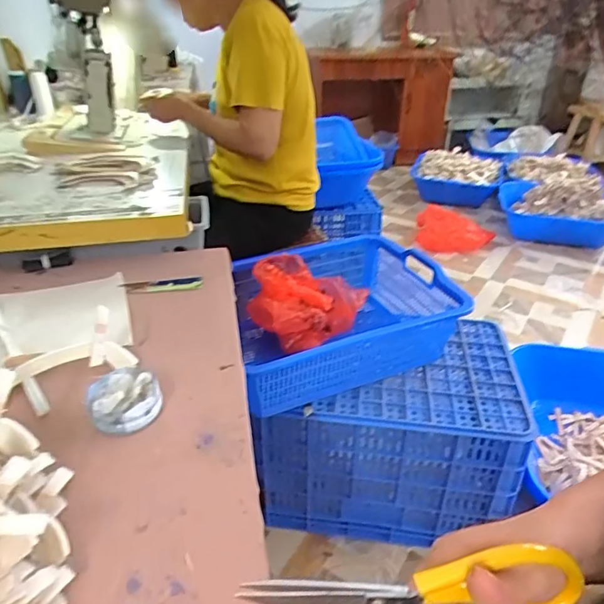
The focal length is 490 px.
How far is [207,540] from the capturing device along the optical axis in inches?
15.40

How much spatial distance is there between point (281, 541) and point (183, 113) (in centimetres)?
101.8

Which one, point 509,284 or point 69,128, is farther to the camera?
point 509,284

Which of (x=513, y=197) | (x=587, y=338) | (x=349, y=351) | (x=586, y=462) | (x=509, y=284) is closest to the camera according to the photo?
(x=349, y=351)

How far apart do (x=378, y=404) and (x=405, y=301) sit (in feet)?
1.16

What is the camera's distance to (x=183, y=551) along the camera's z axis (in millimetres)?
383

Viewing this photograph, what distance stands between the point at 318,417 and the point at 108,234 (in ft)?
1.70

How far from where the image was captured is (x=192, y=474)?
1.456 feet

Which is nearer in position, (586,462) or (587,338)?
(586,462)

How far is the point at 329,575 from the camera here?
107.6 cm

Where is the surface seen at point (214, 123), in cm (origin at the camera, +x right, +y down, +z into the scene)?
(-18.1, -37.0, 101.7)

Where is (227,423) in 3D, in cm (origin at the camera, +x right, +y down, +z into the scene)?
(-7.6, 12.4, 50.2)

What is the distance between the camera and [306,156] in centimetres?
112.6

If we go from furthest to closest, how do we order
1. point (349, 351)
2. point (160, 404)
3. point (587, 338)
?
point (587, 338)
point (349, 351)
point (160, 404)

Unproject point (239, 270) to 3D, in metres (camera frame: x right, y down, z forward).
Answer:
(-0.144, -0.073, 1.139)

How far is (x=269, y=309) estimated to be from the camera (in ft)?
3.33

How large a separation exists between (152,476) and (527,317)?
1751 millimetres

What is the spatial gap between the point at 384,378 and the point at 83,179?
0.69 meters

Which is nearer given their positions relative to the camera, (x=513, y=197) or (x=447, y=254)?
(x=447, y=254)

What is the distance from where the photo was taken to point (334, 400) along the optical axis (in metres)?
0.99

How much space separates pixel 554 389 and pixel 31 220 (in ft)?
4.47

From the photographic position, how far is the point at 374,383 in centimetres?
102.1

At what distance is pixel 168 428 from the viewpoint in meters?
0.49
